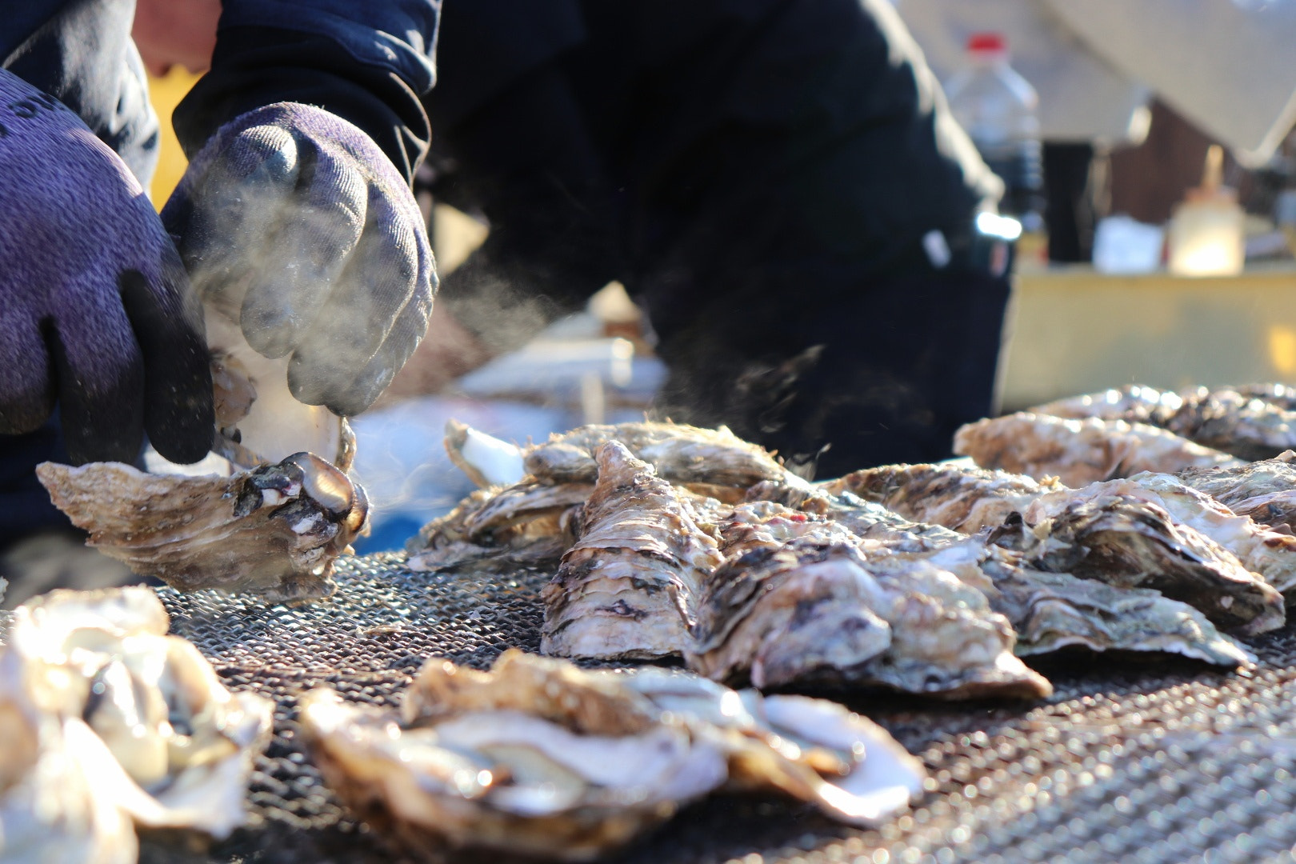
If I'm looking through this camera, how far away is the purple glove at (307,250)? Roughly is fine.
approximately 17 inches
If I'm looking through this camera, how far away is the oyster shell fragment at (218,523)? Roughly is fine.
approximately 17 inches
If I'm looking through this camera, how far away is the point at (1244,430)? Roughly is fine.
approximately 23 inches
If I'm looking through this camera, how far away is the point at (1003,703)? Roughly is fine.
approximately 13 inches
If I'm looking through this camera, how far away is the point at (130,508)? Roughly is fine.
approximately 16 inches
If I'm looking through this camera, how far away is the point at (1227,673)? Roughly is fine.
approximately 14 inches
